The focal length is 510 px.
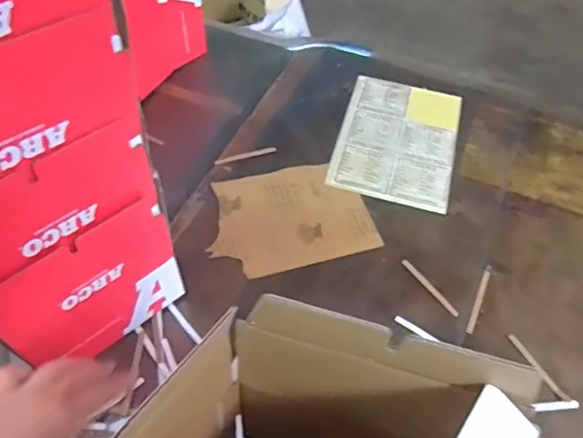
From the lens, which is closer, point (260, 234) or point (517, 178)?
point (260, 234)

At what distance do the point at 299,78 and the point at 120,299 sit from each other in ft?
1.65

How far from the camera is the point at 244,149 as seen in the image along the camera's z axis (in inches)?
30.88

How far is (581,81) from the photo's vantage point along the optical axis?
2074mm

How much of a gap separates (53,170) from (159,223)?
0.15m

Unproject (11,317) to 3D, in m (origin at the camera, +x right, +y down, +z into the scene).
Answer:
(-0.241, 0.085, 0.442)

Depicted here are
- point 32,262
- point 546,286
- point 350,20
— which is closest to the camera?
point 32,262

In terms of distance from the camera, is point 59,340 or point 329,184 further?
point 329,184

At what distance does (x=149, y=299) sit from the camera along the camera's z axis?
576mm

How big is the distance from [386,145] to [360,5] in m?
1.93

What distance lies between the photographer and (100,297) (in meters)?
0.52

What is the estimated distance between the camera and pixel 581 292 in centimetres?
66.5

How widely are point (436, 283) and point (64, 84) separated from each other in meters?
0.50

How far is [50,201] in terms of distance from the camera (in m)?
0.39

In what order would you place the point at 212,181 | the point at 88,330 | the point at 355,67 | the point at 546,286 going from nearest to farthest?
1. the point at 88,330
2. the point at 546,286
3. the point at 212,181
4. the point at 355,67

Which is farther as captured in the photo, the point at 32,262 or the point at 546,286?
the point at 546,286

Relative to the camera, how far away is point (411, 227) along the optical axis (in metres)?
0.71

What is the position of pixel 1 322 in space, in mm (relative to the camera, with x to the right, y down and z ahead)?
(-246, 88, 435)

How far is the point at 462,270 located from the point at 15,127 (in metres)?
0.54

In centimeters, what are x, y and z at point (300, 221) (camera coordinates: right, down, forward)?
(1.3, 0.3, 70.6)

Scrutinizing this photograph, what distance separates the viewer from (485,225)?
0.72 meters

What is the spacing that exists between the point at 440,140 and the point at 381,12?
193.5 centimetres

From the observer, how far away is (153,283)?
1.862ft
